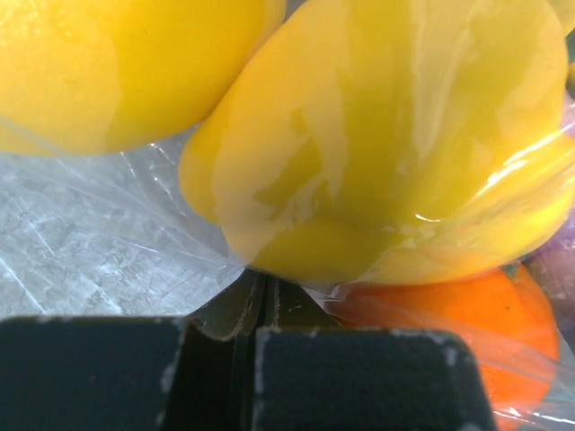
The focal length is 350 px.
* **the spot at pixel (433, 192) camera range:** 88 millimetres
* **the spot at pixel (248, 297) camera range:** 94 millimetres
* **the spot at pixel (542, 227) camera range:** 94 millimetres
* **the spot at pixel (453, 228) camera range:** 93 millimetres
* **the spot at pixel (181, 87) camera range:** 85 millimetres
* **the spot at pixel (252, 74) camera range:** 86 millimetres
